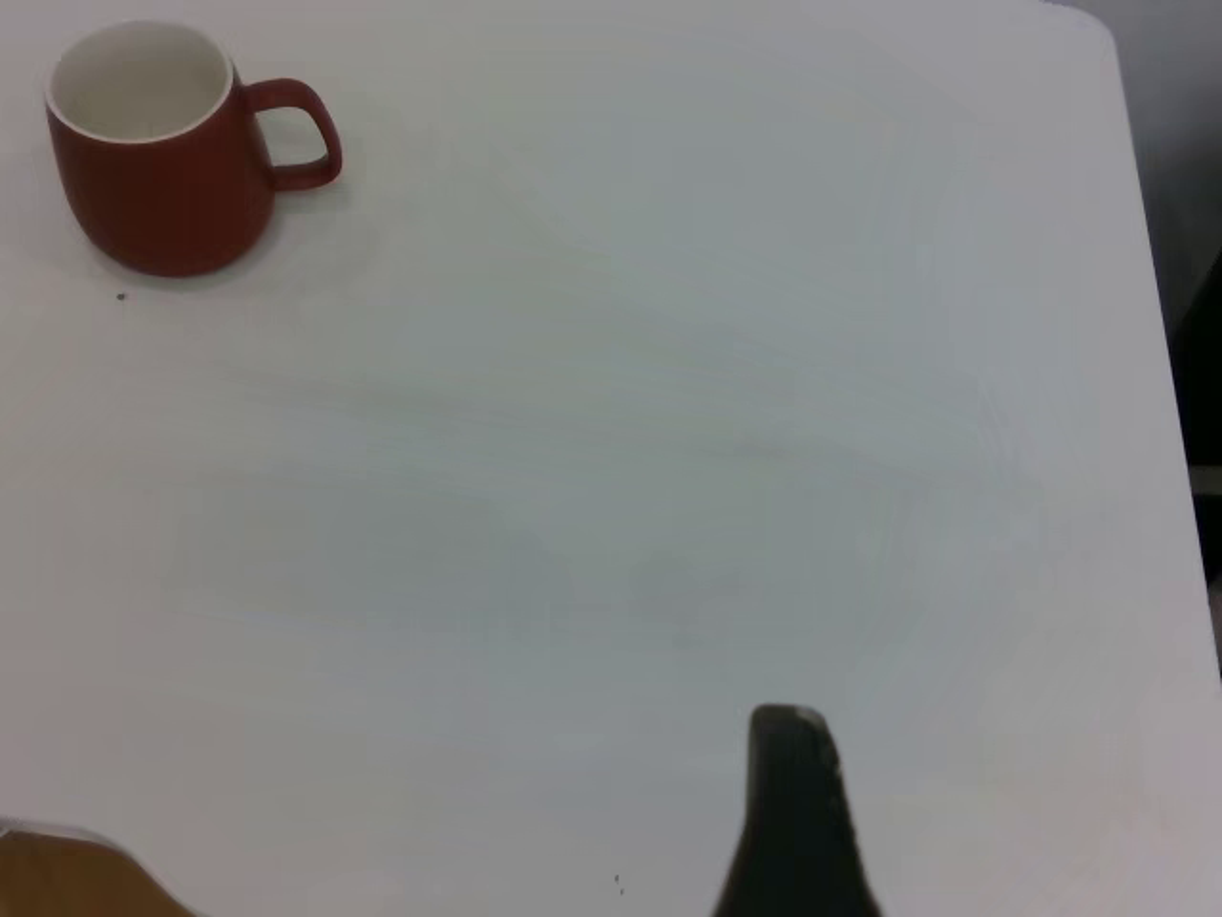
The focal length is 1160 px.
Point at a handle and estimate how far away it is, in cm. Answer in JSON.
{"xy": [273, 94], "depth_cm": 55.4}
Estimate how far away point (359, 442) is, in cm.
53.0
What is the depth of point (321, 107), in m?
0.568
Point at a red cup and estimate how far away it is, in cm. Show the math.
Location: (172, 180)
Edge pixels: (77, 217), (240, 81)
Span in pixels = sqrt((240 - 77)^2 + (217 - 81)^2) = 212 px
True span ≈ 9.9 cm
Depth = focal length * true span / span in pixels = 1160 * 9.9 / 212 = 54.2 cm
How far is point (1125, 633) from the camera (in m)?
0.510
